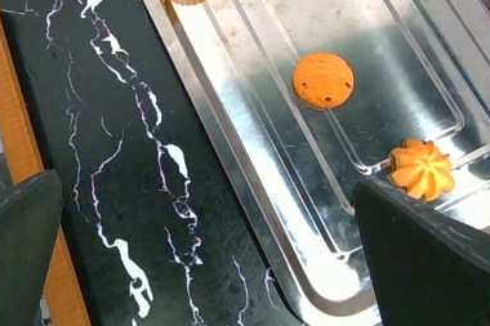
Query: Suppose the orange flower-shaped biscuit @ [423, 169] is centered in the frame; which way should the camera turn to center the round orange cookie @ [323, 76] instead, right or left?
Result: left
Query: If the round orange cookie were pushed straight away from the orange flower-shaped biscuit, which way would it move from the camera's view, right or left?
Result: left
